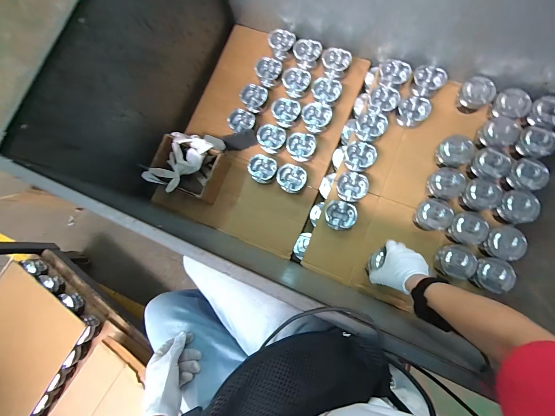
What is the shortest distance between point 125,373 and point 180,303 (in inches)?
15.72

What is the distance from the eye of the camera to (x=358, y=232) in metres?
0.726

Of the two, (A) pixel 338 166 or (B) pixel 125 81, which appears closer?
(B) pixel 125 81

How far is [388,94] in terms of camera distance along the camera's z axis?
736 millimetres

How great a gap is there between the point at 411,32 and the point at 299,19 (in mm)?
333

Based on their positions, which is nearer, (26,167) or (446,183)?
(26,167)

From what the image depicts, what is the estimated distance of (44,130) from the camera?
491 millimetres

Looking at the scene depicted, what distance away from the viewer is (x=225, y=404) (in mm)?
242

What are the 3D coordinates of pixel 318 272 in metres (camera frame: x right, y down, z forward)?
(0.118, 0.188, 0.729)

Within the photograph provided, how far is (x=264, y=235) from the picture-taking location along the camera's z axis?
765 mm

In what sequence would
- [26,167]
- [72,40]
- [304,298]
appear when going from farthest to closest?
[72,40], [26,167], [304,298]

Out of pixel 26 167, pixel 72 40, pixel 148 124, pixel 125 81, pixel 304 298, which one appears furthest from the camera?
pixel 148 124

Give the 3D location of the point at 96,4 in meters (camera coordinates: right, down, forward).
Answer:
(-0.366, -0.411, 0.505)

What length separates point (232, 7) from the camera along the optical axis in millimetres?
823

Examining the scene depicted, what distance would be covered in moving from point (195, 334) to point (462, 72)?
97.5 cm

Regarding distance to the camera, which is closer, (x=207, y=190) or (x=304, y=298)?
(x=304, y=298)

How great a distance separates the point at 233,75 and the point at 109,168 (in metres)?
0.519

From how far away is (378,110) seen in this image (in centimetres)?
74.2

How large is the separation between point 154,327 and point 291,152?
56.0 centimetres

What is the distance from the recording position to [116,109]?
2.048 ft

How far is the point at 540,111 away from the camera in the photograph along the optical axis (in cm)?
65.4

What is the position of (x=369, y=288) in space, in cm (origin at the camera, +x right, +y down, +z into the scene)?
(25.2, 22.1, 68.9)

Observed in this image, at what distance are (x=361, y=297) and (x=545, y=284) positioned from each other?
71.1 cm
